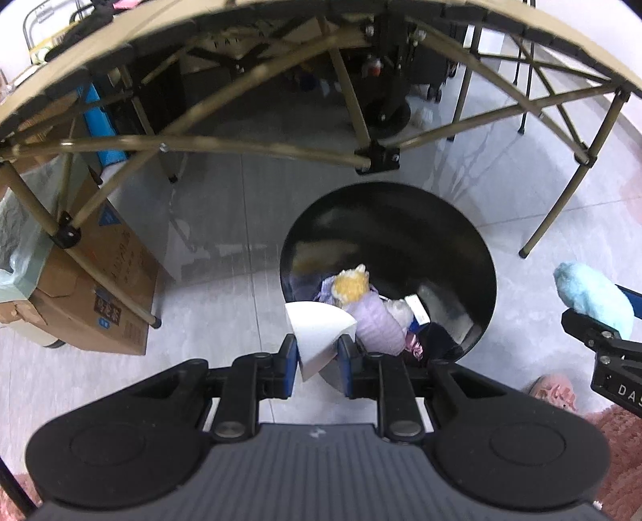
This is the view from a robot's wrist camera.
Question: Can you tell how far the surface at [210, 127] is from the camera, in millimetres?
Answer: 863 mm

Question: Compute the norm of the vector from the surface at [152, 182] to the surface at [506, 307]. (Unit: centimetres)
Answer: 95.7 cm

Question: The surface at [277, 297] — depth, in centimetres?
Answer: 56.3 cm

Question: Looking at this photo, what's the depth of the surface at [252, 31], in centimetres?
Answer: 52.4 cm

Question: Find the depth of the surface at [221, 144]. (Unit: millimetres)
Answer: 236 mm

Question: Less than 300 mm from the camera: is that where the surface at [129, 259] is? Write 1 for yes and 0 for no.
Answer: 0

